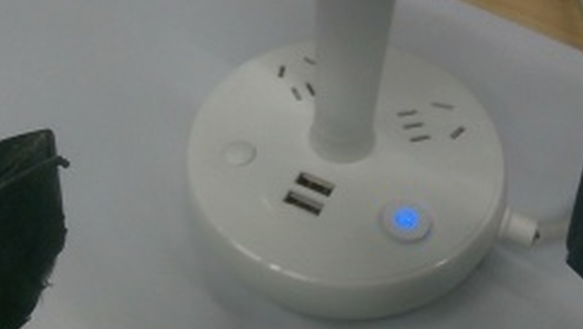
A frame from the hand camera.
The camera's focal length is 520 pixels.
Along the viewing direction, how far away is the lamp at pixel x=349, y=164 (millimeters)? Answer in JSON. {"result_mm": 184}
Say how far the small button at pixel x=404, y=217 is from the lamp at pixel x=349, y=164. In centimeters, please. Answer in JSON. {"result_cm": 3}
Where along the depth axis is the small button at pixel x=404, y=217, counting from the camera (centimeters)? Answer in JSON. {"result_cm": 17}
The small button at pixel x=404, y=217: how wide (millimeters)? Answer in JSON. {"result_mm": 15}
